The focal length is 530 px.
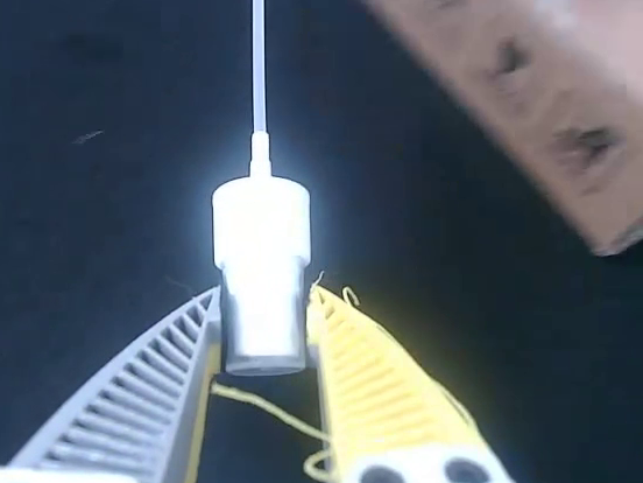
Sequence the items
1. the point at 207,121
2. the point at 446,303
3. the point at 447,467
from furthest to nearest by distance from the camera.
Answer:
the point at 207,121, the point at 446,303, the point at 447,467

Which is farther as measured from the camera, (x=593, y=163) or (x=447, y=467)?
(x=593, y=163)

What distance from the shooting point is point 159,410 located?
0.293ft

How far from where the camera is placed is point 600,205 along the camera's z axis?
15.5cm

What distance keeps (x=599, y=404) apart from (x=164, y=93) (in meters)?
0.177

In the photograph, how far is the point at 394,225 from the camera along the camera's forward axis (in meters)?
0.177

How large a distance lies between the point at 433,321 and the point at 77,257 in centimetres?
11.6

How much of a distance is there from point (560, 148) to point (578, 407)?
0.073 metres

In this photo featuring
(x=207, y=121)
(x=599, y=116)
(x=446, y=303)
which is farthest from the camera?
(x=207, y=121)

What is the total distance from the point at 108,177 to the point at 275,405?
0.322ft

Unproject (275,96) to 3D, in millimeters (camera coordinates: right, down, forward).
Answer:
(-18, -55, 200)

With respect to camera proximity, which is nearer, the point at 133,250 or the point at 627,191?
the point at 627,191

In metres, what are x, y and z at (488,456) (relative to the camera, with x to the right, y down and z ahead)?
(0.025, 0.032, 0.080)

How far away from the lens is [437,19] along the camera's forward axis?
183 millimetres

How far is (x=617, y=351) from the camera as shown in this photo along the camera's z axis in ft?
0.519

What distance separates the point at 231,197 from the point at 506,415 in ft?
0.318

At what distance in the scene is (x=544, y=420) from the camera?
151 mm

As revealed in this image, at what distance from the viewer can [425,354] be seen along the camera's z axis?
15.9 centimetres

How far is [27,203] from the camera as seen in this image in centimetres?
17.9

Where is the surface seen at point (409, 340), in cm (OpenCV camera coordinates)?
(2.6, 2.9, 16.0)

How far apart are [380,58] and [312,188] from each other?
64 millimetres

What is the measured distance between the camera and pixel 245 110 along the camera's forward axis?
0.647ft
